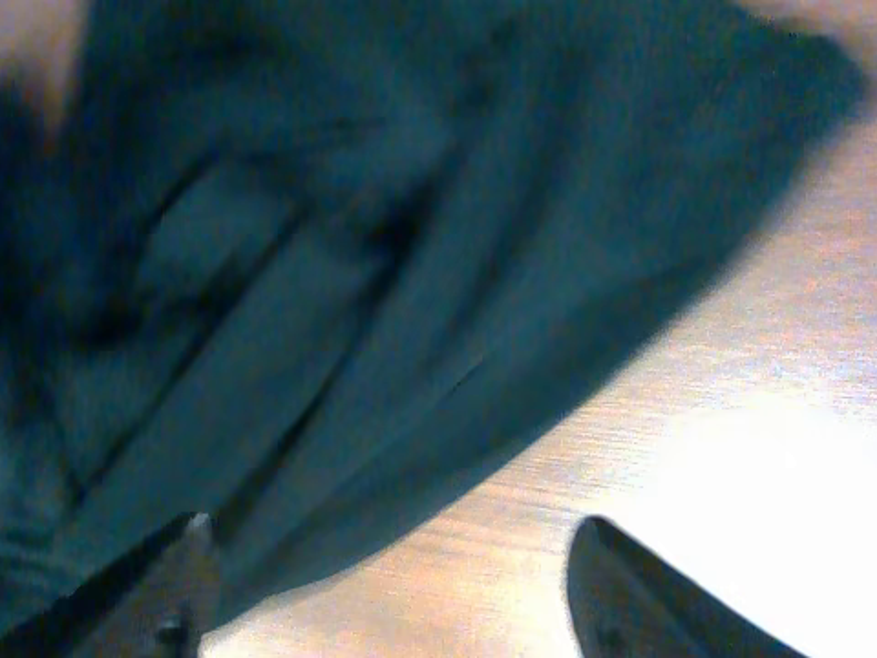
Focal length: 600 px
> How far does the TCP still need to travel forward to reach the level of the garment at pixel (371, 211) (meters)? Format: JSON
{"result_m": 0.17}
